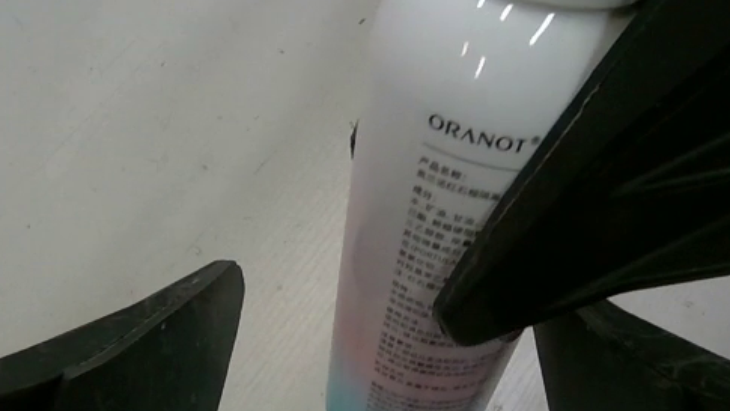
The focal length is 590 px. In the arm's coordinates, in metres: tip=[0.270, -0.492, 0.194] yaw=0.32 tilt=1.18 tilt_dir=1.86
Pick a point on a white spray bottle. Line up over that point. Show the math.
White spray bottle: at (431, 190)
Spot straight below the gripper: (382, 277)
Error right in the image ≈ 0.004 m
Error up in the image ≈ 0.003 m
Image right, in the arm's axes = (cos(yaw), sin(yaw)) = (cos(0.32), sin(0.32)) = (0.949, 0.315)
Image up, in the arm's axes = (-sin(yaw), cos(yaw)) = (-0.315, 0.949)
Move = error right × image right + error up × image up = 0.004 × (0.949, 0.315) + 0.003 × (-0.315, 0.949) = (0.003, 0.004) m
Target = tip + move = (0.270, -0.492) + (0.003, 0.004) = (0.273, -0.488) m
Distance to move = √(0.003² + 0.004²) = 0.005 m
Lined up before moving (within 0.02 m)? 0.005 < 0.02, so yes
